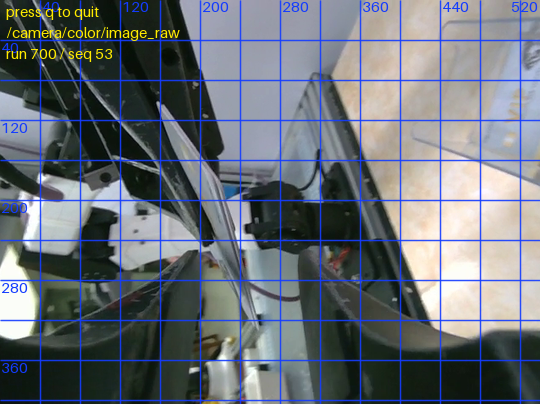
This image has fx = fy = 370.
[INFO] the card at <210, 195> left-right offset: 0.6 inches left.
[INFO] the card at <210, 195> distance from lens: 5.5 inches.
